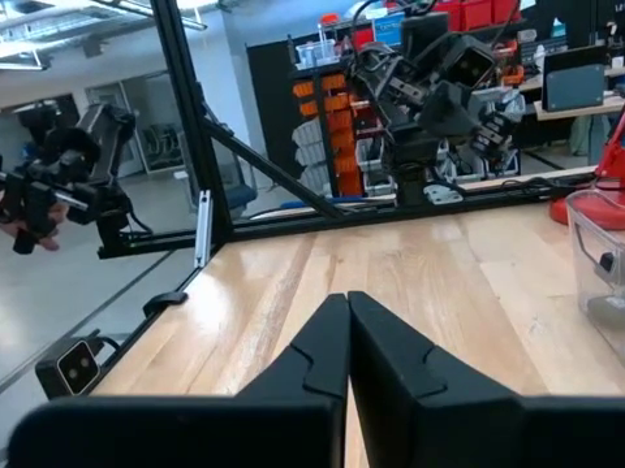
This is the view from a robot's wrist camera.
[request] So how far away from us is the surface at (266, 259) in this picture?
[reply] ~0.556 m
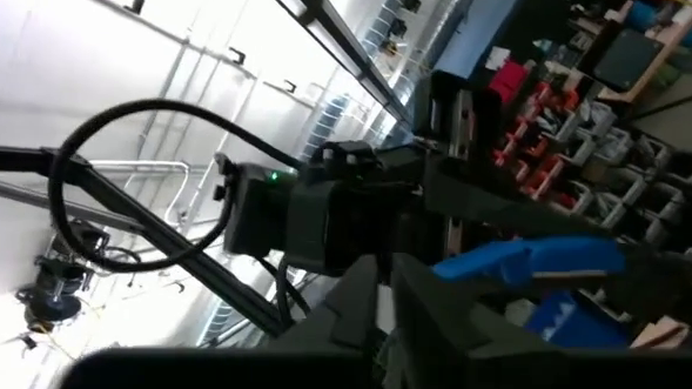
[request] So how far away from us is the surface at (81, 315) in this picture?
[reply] ~2.798 m
